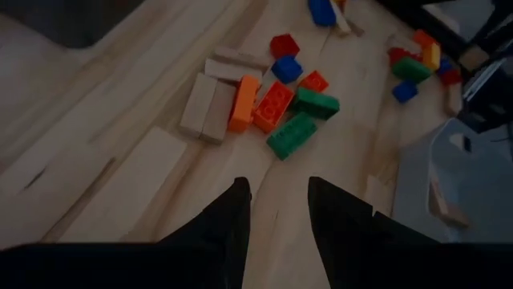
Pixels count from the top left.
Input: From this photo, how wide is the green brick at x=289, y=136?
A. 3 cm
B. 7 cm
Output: A
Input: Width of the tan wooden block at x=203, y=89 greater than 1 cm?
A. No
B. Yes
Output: B
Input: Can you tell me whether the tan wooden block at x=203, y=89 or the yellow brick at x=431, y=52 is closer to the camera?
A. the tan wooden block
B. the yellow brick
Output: A
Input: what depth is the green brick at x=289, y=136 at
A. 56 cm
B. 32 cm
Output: B
